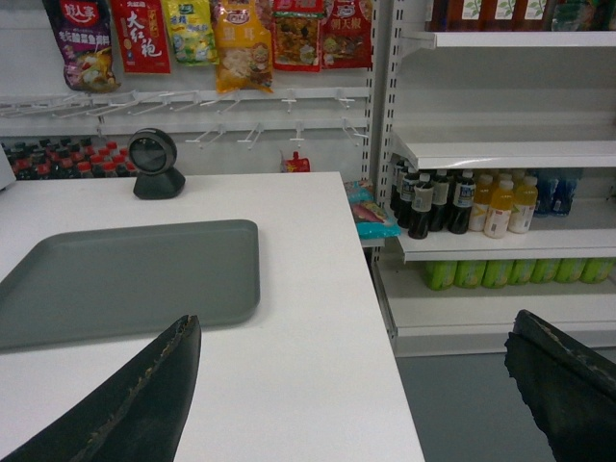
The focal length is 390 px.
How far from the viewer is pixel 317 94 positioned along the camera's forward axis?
4.005 feet

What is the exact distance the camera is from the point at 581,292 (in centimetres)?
138.7

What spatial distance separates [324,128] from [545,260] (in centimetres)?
90.3

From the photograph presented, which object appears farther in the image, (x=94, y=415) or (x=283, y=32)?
(x=283, y=32)

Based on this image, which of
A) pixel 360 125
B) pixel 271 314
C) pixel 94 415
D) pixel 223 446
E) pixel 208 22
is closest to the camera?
pixel 94 415

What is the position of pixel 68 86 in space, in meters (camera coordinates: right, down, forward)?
(-0.740, -0.454, 1.150)

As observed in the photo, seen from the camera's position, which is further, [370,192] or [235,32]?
[370,192]

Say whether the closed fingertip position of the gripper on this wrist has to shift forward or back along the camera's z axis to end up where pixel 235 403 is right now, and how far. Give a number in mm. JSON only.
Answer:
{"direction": "forward", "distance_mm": 268}

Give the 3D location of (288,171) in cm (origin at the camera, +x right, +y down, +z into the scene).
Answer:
(-9.2, -22.0, 129.1)

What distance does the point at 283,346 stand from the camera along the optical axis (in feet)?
1.42

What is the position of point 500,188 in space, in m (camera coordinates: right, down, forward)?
(0.555, -0.149, 1.156)

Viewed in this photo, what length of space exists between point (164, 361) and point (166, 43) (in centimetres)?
123.7

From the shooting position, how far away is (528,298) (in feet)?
4.44

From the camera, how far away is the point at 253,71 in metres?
1.14

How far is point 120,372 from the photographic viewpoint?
0.08 meters

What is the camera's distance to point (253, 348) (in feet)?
1.40

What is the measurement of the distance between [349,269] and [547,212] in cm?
109.3

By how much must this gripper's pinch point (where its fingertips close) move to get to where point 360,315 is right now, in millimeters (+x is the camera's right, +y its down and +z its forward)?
(46, 73, 375)

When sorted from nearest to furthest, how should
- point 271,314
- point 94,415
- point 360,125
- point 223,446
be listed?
point 94,415 → point 223,446 → point 271,314 → point 360,125

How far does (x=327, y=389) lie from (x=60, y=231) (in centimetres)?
56.0

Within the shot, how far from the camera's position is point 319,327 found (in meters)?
0.46

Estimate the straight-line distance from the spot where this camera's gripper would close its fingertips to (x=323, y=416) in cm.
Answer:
29.3

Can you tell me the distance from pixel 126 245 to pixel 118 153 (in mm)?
662

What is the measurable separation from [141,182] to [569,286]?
4.799ft

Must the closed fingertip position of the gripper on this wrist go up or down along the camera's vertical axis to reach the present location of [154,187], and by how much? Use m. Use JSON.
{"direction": "up", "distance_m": 0.123}

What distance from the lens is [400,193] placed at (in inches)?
50.03

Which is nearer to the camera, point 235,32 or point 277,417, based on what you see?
point 277,417
